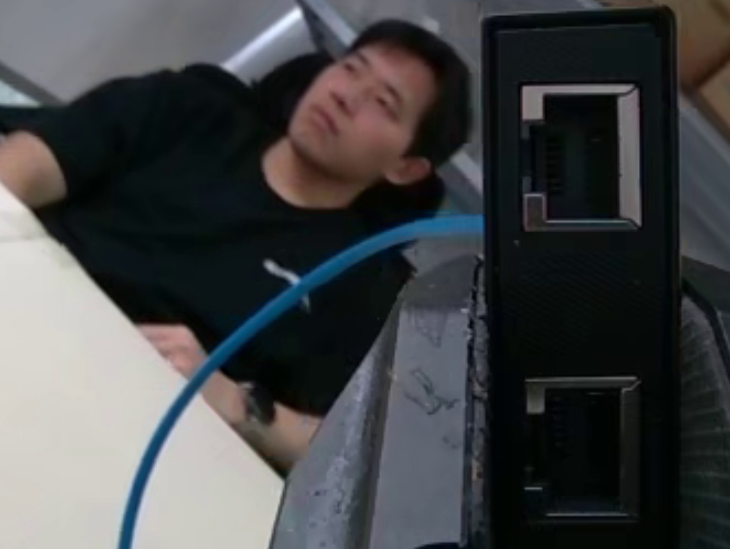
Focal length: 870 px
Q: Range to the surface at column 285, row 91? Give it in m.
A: about 1.165 metres
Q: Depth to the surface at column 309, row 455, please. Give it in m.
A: about 0.071 metres
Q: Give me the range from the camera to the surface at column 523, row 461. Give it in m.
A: about 0.082 metres
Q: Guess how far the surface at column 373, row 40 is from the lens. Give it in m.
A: about 1.132 metres
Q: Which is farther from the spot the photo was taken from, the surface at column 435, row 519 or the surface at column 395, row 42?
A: the surface at column 395, row 42
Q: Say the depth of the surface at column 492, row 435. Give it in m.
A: about 0.082 metres
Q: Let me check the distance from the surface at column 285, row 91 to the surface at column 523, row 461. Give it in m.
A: about 1.121 metres
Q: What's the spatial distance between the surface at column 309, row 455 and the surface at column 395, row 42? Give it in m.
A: about 1.098 metres
